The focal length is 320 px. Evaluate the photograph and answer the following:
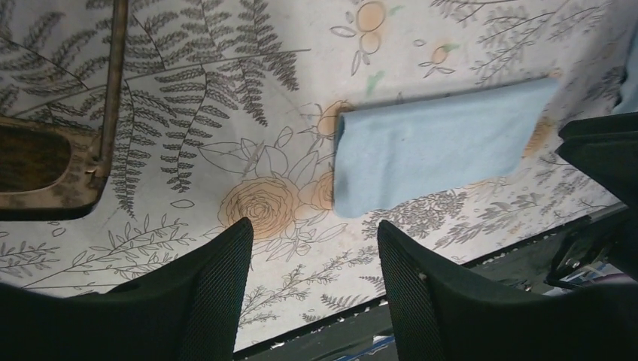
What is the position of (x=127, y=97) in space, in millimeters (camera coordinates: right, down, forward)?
(-66, -30, 110)

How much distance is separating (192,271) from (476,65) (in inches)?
6.32

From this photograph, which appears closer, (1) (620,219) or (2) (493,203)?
(2) (493,203)

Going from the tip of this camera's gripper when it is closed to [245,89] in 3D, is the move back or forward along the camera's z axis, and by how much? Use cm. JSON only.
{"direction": "back", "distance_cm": 2.5}

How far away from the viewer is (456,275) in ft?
0.277

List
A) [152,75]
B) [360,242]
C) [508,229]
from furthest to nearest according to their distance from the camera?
[508,229]
[360,242]
[152,75]

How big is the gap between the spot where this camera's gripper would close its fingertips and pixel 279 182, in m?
0.027

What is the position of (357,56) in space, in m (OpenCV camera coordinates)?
(0.015, -0.053, 0.135)

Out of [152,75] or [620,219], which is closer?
[152,75]

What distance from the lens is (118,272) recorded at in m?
0.146

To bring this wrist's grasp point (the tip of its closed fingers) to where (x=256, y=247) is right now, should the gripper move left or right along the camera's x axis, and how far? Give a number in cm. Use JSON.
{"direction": "left", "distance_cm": 3.2}

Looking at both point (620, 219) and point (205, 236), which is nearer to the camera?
point (205, 236)

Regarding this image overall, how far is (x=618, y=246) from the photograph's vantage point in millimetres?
356

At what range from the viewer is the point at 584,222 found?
0.329 metres

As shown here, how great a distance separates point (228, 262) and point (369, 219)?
0.106 metres

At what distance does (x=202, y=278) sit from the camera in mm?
85

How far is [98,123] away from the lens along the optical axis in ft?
0.362

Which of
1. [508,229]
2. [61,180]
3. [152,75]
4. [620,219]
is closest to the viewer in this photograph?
[61,180]

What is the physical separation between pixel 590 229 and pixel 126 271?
41.4 centimetres

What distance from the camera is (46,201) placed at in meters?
0.082

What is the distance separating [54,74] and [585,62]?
26.5 centimetres

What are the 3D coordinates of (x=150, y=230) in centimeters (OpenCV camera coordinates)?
(-7.5, 2.0, 14.1)

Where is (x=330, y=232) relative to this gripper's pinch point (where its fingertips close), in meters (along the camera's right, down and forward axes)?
(0.008, 0.010, 0.039)

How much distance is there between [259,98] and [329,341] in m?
0.208

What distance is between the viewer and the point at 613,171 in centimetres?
18.5

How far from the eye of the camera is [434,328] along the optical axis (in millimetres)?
78
